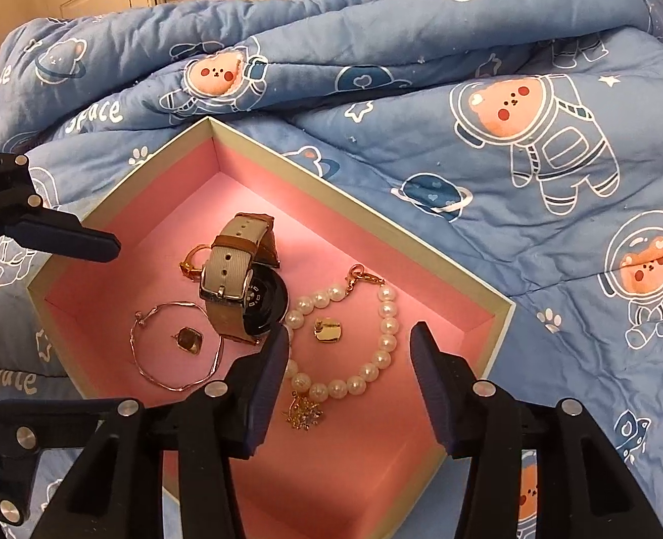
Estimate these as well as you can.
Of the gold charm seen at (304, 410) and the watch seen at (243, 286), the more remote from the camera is the gold charm.
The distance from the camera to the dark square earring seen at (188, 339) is 15 cm.
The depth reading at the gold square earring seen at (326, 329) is 16 cm.
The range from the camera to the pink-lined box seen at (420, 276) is 15 cm.
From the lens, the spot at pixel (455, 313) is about 16 cm away.
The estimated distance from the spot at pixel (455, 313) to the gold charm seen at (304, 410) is 9 cm.
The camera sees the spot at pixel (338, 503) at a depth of 12 cm.
